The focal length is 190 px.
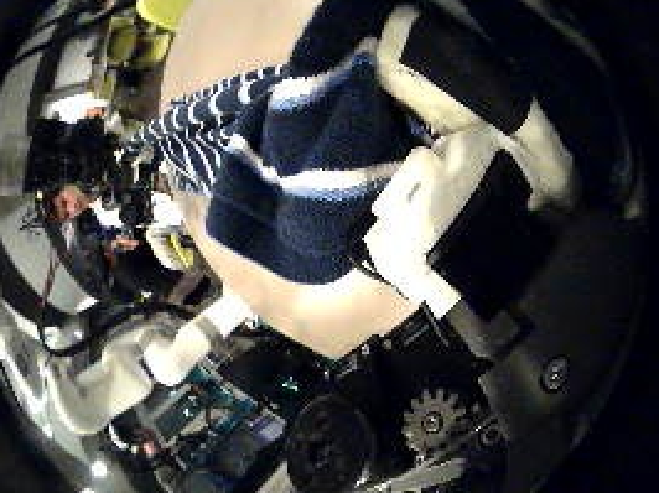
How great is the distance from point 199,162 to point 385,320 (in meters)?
0.41

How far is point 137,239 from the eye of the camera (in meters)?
1.04

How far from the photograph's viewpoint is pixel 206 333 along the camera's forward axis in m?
0.39

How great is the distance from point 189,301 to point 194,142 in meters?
1.52

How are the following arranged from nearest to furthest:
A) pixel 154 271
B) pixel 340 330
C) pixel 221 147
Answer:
pixel 221 147
pixel 340 330
pixel 154 271

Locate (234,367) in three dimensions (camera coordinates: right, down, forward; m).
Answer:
(-0.260, 0.355, 0.441)

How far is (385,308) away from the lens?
253 millimetres

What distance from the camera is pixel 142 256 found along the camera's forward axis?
1070 mm

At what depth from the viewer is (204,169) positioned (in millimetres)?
274

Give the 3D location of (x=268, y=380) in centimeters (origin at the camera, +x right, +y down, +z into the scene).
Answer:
(-15.8, 38.0, 44.6)

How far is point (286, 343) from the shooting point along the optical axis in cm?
52.5

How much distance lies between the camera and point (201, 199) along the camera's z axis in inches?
12.75

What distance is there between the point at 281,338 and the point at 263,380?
13.6 centimetres

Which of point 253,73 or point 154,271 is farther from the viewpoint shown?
point 154,271

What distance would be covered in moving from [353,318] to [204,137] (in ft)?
1.26

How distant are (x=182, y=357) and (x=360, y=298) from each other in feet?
1.40

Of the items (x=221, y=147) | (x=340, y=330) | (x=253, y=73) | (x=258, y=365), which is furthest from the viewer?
(x=258, y=365)

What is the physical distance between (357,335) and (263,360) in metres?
0.39

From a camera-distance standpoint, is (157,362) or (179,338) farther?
(179,338)

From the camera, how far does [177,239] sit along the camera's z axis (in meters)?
1.22

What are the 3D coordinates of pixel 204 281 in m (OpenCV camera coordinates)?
(-1.077, 0.324, 1.409)

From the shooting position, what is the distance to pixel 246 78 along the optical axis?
167 millimetres

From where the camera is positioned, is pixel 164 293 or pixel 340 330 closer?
pixel 340 330
